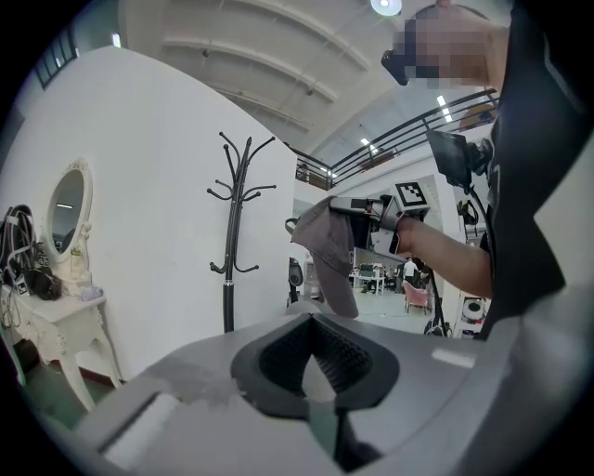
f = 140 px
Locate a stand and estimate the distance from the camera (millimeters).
x=232, y=232, 608 millimetres

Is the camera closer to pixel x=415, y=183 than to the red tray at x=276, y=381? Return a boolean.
not visible

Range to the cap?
247 millimetres

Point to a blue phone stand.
no blue phone stand in this image

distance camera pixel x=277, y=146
1107 millimetres

